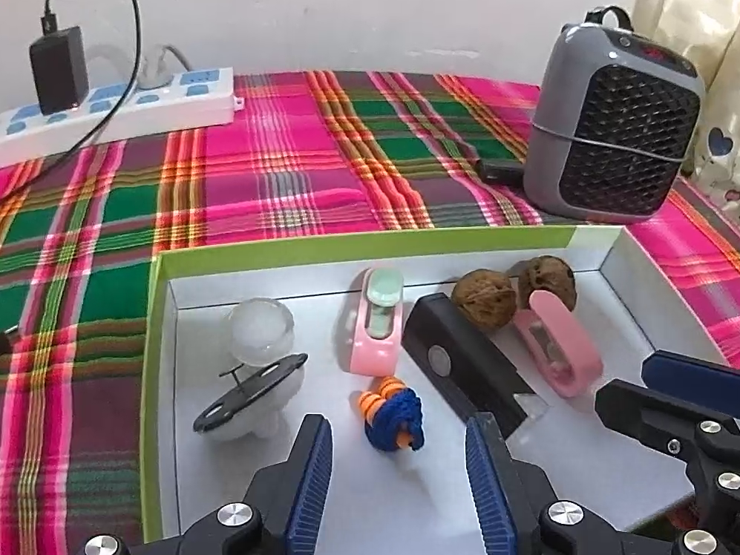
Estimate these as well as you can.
Camera distance of the blue-and-orange toy at (391, 409)? Round it. 6 inches
Determine the distance from the pink case at (573, 366) to the blue-and-orange toy at (391, 409). Round it. 3 inches
Could you estimate how far the pink case at (573, 366) is from the camera? Round it. 7 inches
How long would the pink case at (573, 366) be if I held it up to a ruler? Round it. 2 inches
